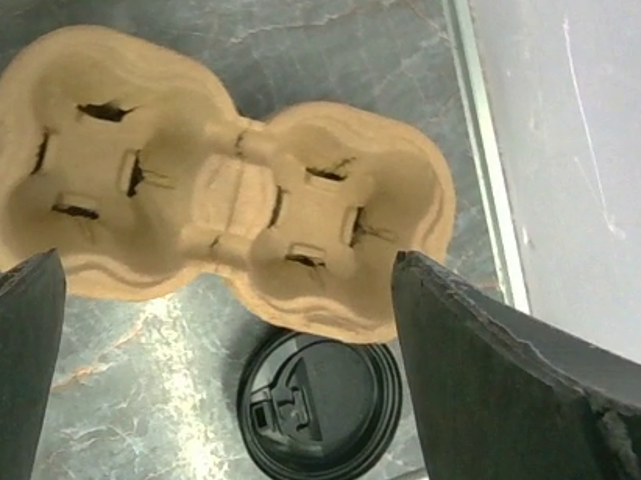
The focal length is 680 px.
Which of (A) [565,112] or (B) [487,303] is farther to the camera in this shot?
(A) [565,112]

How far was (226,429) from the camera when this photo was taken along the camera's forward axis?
0.39m

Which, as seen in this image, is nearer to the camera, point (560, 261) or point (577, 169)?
point (577, 169)

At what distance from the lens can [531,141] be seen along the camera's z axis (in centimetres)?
44.1

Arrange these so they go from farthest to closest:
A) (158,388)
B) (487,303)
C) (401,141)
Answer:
1. (158,388)
2. (401,141)
3. (487,303)

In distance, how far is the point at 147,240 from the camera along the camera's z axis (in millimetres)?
296

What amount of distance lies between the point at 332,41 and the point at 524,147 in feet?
0.48

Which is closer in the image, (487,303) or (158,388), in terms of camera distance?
(487,303)

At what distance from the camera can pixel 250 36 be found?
1.197 feet

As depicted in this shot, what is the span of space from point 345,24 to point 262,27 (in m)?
0.05

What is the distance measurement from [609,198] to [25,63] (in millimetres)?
314

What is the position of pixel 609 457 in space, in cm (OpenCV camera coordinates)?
(2.7, 2.1, 7.0)

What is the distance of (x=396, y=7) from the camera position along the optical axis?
0.39 meters

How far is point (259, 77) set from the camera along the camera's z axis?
36.9cm

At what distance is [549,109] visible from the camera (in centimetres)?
42.0

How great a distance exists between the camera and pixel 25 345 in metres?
0.12

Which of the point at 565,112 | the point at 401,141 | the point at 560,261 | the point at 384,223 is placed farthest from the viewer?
the point at 560,261

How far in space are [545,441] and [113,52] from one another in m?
0.22

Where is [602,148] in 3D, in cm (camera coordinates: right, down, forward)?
(15.3, -5.1, 38.8)

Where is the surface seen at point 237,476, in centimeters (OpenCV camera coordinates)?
(-4.8, 13.5, 39.3)

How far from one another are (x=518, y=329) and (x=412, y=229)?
0.753ft

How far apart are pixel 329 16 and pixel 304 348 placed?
0.19m

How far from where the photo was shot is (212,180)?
289 mm
